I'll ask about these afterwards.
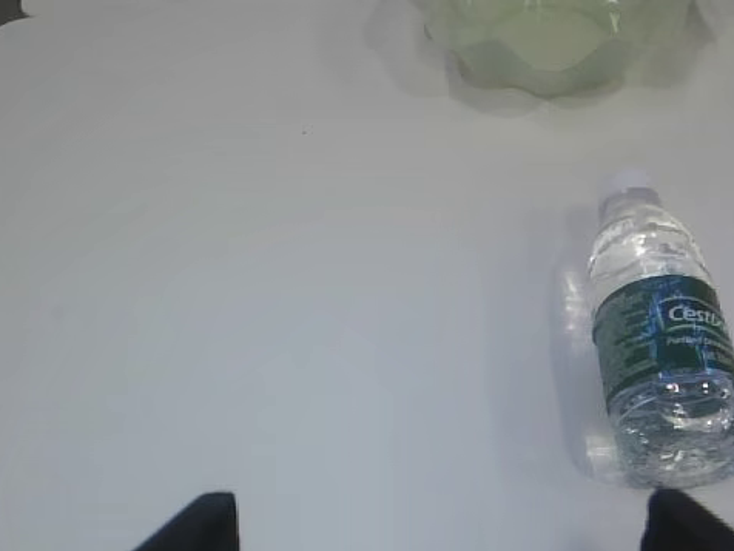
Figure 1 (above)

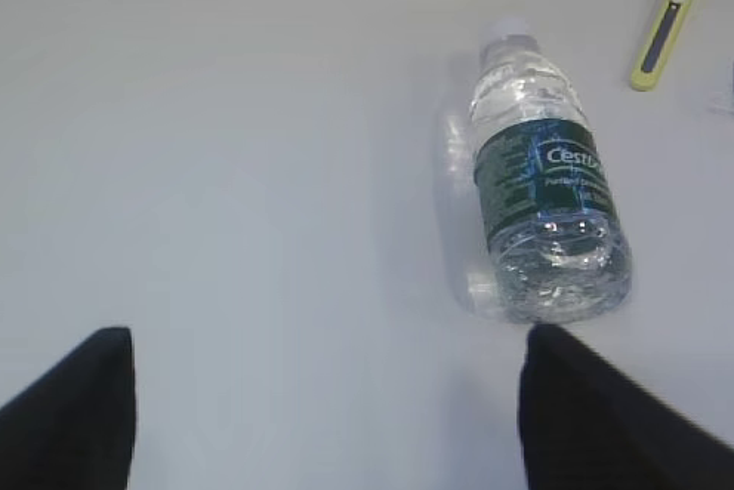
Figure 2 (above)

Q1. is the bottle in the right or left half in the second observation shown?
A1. Right.

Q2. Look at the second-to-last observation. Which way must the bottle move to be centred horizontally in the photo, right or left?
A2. Left.

